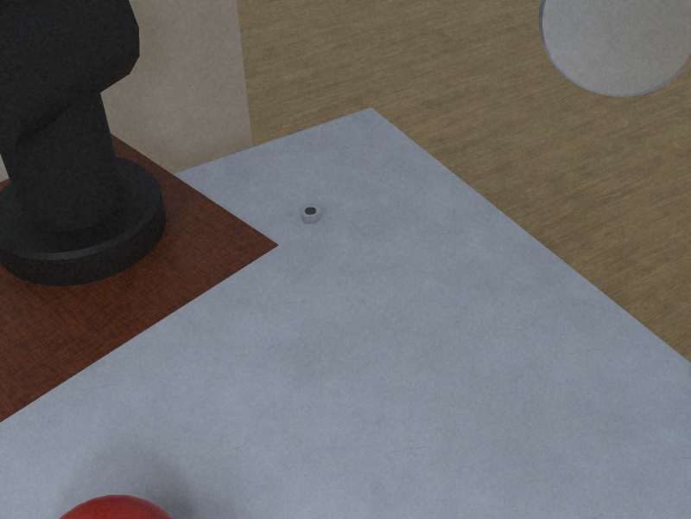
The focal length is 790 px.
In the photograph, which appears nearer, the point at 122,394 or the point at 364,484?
the point at 364,484

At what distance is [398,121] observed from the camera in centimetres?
210.1

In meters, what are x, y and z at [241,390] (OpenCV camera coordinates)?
(-0.072, 0.091, 0.547)

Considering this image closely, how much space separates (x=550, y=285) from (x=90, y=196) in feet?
1.208

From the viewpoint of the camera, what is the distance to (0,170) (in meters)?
1.032

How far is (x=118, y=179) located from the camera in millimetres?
643

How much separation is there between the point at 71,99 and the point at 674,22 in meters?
0.419

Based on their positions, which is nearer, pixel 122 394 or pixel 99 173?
pixel 122 394

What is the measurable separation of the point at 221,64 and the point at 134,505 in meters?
0.821

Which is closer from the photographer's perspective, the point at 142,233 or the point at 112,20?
the point at 112,20

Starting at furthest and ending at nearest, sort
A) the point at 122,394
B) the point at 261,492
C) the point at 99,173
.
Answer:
the point at 99,173
the point at 122,394
the point at 261,492

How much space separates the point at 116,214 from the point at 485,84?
177.0 cm

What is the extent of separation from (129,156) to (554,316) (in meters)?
0.430

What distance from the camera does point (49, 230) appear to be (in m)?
0.624

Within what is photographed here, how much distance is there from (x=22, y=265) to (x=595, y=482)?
44.8 centimetres

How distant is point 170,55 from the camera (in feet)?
3.504

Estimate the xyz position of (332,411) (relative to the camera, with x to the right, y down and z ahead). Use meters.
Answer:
(-0.009, 0.103, 0.532)

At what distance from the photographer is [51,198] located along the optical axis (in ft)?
1.975

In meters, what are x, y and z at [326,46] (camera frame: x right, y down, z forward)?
(-0.060, -0.660, 2.436)

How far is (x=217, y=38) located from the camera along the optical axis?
1.091 meters

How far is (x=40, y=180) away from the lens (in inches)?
23.27

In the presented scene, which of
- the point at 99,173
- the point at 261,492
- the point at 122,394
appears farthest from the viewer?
the point at 99,173

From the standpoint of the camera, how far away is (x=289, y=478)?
49.3cm
